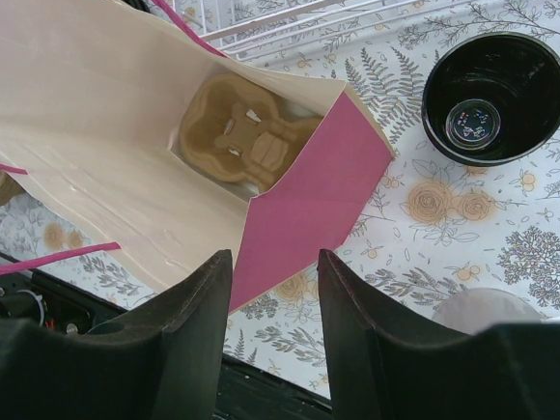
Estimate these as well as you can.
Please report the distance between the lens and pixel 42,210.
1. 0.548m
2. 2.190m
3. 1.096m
1
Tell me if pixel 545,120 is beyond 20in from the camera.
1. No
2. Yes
1
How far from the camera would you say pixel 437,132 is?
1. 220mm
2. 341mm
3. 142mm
2
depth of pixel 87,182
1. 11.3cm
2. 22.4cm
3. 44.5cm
2
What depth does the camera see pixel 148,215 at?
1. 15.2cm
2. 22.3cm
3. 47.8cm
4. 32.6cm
2
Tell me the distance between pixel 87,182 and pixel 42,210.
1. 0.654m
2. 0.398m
2
